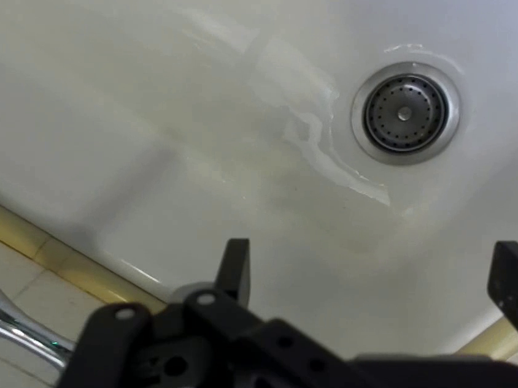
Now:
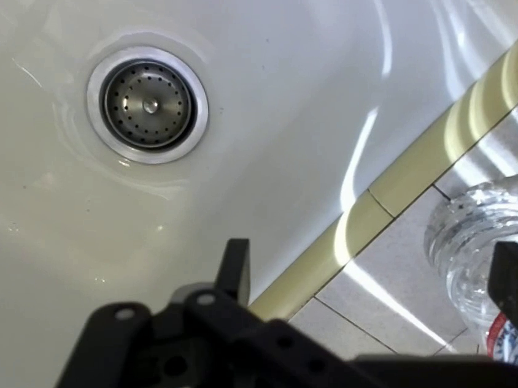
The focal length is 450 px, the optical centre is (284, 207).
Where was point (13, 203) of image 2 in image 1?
[285, 202]
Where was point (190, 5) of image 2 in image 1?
[453, 22]
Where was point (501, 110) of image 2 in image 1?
out of view
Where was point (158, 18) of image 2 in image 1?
[422, 37]
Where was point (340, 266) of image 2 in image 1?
out of view
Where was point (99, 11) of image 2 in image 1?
[370, 38]
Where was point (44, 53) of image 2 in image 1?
[321, 77]
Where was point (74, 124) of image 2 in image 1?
[339, 134]
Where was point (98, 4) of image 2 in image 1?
[371, 32]
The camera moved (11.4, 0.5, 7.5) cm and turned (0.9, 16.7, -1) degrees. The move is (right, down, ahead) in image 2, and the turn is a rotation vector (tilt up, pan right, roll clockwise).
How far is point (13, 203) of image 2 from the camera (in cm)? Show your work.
In image 1: (285, 202)
Lens distortion: small
Corrected for the turn = (285, 202) rotated by (-0.9, -16.7, 1) degrees = (150, 208)
Disparity in x = 150 - 13 = 137 px
Pixels from centre = 150 - 284 = -134 px
Depth = (focal length × move right - pixels from centre × move ahead) / disparity = (450 × 11.4 - (-134) × 7.5) / 137 = (5130 - (-1005)) / 137 = 6135 / 137 = 44.8 cm
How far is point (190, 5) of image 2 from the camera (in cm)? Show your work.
In image 1: (453, 22)
Lens distortion: small
Corrected for the turn = (453, 22) rotated by (-0.9, -16.7, 1) degrees = (317, 43)
Disparity in x = 317 - 190 = 127 px
Pixels from centre = 317 - 284 = 33 px
Depth = (focal length × move right - pixels from centre × move ahead) / disparity = (450 × 11.4 - 33 × 7.5) / 127 = (5130 - 247.5) / 127 = 4882.5 / 127 = 38.4 cm
